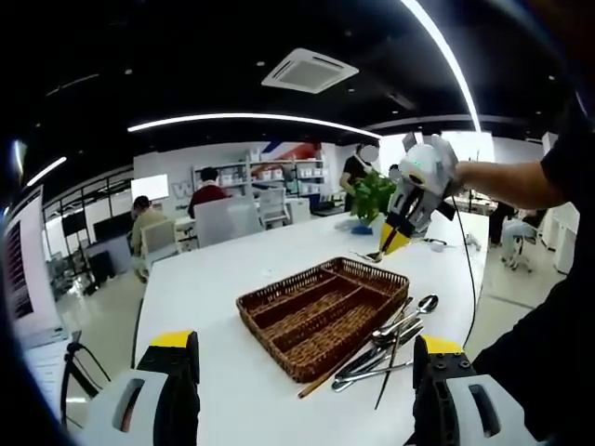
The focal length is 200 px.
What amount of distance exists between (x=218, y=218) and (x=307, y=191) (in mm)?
4149

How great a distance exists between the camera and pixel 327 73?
1703 millimetres

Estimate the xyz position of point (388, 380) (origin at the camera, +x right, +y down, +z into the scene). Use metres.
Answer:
(0.125, 0.222, 0.236)

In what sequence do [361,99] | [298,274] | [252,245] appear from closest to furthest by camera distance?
[298,274] → [252,245] → [361,99]

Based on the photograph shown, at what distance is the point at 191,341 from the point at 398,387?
296 mm

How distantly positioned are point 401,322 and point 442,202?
25.5cm

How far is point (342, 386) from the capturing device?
0.792ft

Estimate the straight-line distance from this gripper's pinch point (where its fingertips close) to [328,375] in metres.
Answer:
0.224

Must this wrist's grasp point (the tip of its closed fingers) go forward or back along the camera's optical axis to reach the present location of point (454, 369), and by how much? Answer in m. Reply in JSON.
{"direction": "back", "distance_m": 0.069}

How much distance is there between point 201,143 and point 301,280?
16.443 feet

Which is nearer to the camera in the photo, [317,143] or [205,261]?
[205,261]

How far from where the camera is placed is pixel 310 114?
363.3cm

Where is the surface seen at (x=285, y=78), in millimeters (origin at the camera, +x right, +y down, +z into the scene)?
(-290, -1996, 1785)

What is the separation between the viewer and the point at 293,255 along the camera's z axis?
0.806m

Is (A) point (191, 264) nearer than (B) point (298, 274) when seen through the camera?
No

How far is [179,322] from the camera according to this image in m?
0.400

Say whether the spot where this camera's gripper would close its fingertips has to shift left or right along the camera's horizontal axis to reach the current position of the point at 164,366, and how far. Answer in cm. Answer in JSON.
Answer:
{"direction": "left", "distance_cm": 6.4}

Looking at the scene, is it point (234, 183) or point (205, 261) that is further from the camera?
point (234, 183)

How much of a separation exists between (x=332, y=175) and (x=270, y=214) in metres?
3.206

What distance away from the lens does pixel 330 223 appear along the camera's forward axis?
1351mm

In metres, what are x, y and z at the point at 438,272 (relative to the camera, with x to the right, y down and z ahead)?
(0.418, 0.103, 0.533)

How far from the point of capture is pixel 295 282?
526 mm

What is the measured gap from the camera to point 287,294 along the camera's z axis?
0.514 metres

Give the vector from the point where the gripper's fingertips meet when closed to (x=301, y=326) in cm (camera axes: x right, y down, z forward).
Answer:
(-1.2, 10.9, 21.7)

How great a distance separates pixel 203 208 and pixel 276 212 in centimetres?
193.9

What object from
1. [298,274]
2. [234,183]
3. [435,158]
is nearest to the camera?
[435,158]

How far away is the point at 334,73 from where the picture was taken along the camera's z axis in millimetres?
1700
